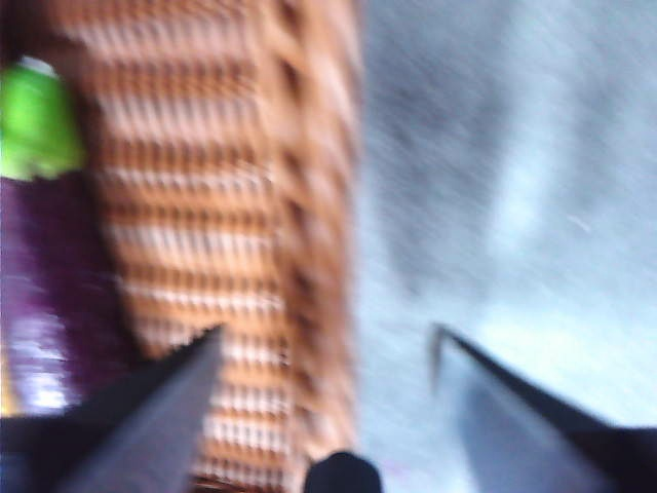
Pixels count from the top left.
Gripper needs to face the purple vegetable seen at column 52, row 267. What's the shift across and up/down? 8.4cm left, then 1.6cm up
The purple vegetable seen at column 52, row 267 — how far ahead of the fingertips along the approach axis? 1.1cm
